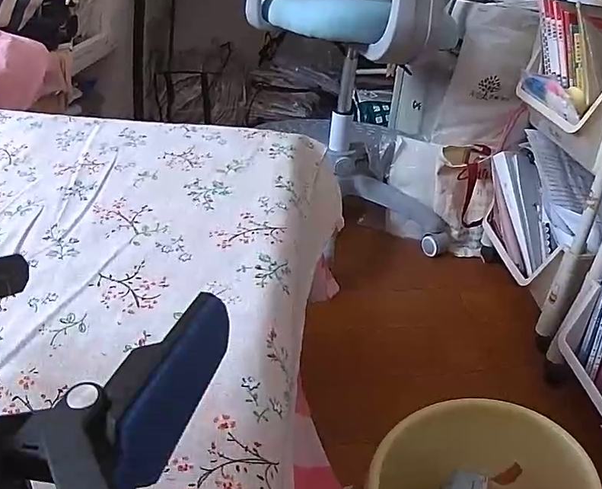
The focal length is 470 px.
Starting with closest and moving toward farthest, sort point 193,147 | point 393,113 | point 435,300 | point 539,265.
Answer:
1. point 193,147
2. point 539,265
3. point 435,300
4. point 393,113

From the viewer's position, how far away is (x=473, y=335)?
87.5 centimetres

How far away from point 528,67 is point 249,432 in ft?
2.878

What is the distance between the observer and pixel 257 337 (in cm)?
27.3

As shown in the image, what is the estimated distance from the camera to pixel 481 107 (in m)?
0.922

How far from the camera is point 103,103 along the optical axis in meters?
1.273

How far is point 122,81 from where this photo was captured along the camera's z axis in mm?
1330

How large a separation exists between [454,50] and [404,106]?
1.269ft

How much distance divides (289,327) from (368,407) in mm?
500

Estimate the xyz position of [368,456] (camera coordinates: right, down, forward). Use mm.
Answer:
(85, 327, 663)

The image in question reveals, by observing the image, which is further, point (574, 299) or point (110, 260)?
point (574, 299)

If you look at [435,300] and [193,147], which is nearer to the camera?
[193,147]

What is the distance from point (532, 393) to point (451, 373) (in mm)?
152

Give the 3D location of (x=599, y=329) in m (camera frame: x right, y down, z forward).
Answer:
(0.465, 0.156, 0.636)

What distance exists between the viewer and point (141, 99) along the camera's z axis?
145.7 centimetres

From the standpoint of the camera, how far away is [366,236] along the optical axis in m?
1.154

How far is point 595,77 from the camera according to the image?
0.645 metres

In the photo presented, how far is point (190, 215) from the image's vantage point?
1.265ft

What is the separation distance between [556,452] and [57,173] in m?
0.572

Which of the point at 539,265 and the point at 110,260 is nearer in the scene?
the point at 110,260

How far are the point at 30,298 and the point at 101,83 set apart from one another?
1.143 metres

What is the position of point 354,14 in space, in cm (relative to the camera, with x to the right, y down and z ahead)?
(7.9, -38.9, 73.0)

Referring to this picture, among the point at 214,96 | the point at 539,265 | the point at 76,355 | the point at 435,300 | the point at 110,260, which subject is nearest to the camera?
the point at 76,355
